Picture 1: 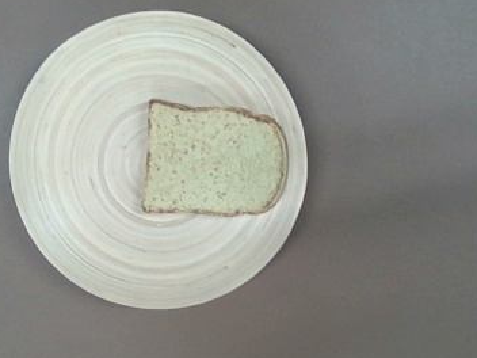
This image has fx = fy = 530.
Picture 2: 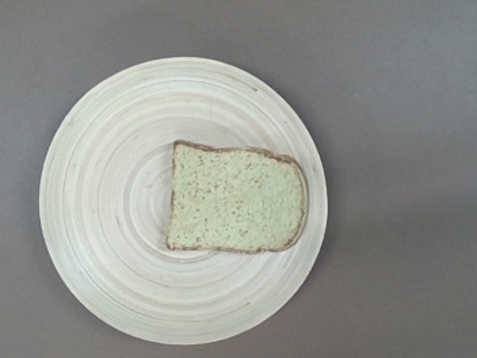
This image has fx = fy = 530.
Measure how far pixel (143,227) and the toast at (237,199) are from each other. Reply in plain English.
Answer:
I get 10.9 centimetres.
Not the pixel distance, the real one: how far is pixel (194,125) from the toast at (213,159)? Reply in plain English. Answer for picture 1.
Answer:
Around 3.9 centimetres, point to point.
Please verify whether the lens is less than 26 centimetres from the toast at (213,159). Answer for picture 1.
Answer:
No.
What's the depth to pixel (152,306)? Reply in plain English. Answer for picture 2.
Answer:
The camera is 56.3 centimetres from pixel (152,306).
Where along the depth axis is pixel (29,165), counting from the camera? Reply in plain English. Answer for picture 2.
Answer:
That's 57.8 centimetres.
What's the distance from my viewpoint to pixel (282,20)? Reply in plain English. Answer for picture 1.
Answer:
Roughly 57.4 centimetres.
